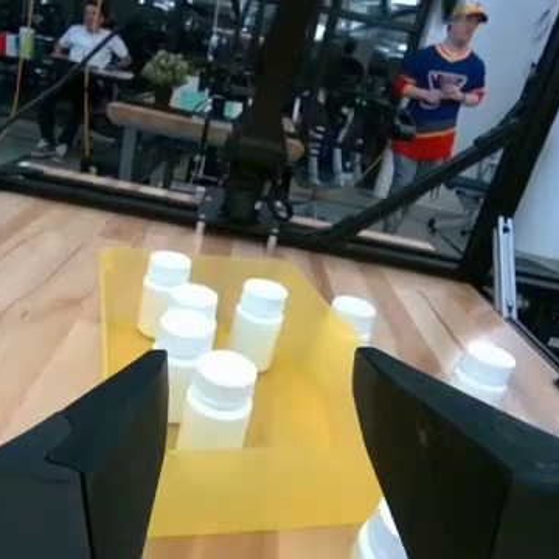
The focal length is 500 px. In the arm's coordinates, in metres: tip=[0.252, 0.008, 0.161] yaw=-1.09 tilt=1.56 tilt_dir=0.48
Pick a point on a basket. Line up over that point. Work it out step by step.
Basket: at (233, 465)
Spot straight below the gripper: below the picture
Error right in the picture: about 0.016 m
Error up in the picture: about 0.102 m
Picture right, in the arm's axes = (cos(yaw), sin(yaw)) = (cos(-1.09), sin(-1.09)) = (0.462, -0.887)
Picture up, in the arm's axes = (-sin(yaw), cos(yaw)) = (0.887, 0.462)
Move = error right * picture right + error up * picture up = 0.016 * (0.462, -0.887) + 0.102 * (0.887, 0.462) = (0.098, 0.033) m
Target = tip + move = (0.252, 0.008) + (0.098, 0.033) = (0.350, 0.041) m
Length of the move = sqrt(0.098^2 + 0.033^2) = 0.103 m
Lined up before moving (within 0.02 m)? 0.103 >= 0.02, so no
